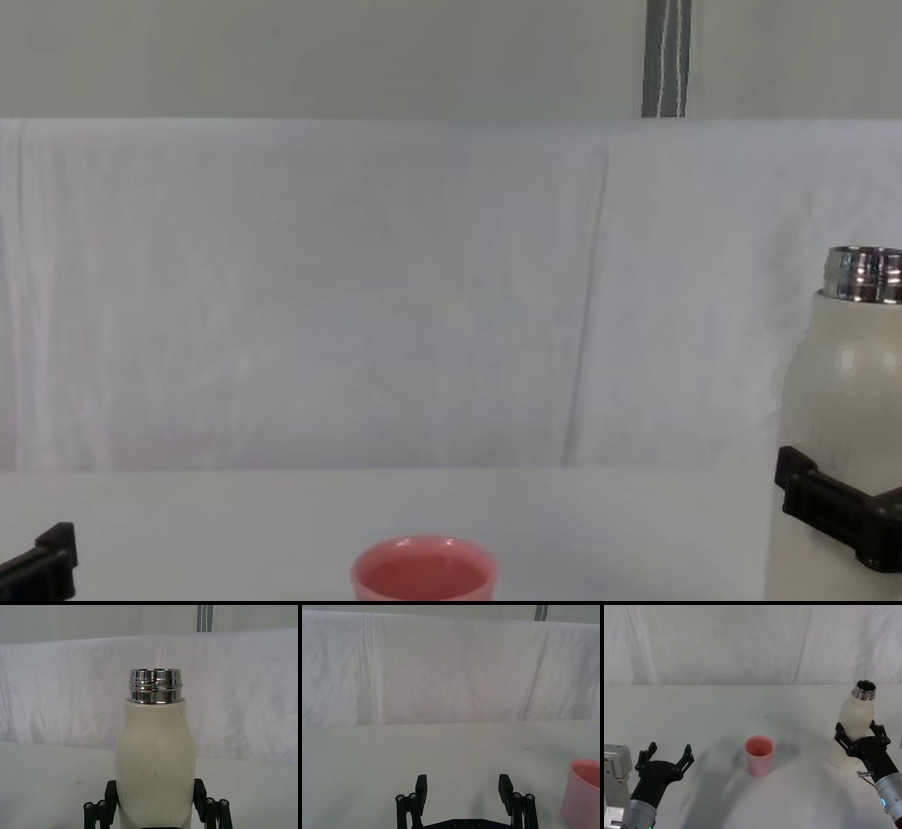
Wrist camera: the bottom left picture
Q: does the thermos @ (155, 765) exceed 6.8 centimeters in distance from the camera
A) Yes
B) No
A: A
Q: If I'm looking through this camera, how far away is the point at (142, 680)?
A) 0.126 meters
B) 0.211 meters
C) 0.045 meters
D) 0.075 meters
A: A
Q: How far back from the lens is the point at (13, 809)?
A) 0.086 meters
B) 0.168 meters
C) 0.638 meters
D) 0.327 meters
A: D
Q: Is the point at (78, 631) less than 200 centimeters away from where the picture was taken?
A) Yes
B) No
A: A
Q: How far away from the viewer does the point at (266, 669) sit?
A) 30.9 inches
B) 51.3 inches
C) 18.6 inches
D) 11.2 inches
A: C
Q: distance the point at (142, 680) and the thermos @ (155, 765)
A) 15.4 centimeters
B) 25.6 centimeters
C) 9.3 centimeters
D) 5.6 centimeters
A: D
